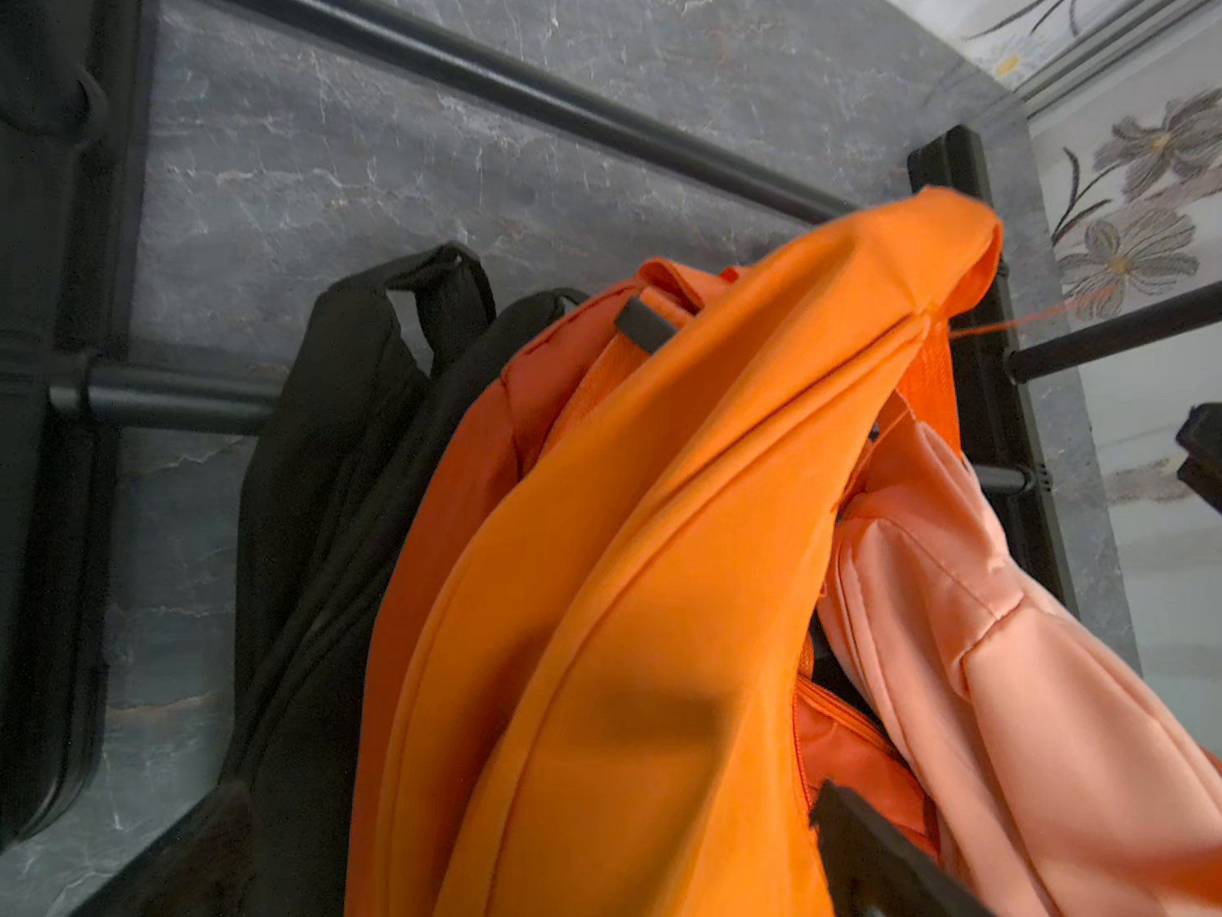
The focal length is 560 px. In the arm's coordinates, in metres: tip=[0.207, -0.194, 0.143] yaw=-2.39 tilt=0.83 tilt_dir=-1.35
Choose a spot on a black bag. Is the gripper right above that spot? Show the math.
Black bag: pixel (327, 483)
Where the gripper would land: (369, 713)
Gap right in the picture ≈ -0.027 m
Gap up in the picture ≈ 0.068 m
Picture right, in the arm's axes = (cos(yaw), sin(yaw)) = (cos(-2.39), sin(-2.39)) = (-0.731, -0.683)
Picture up, in the arm's axes = (-sin(yaw), cos(yaw)) = (0.683, -0.731)
Move = gap right × picture right + gap up × picture up = -0.027 × (-0.731, -0.683) + 0.068 × (0.683, -0.731) = (0.066, -0.031) m
Target = tip + move = (0.207, -0.194) + (0.066, -0.031) = (0.273, -0.225) m
Length of the move = √(0.066² + (-0.031)²) = 0.073 m
Lined up (within 0.02 m)? 0.073 ≥ 0.02, so no
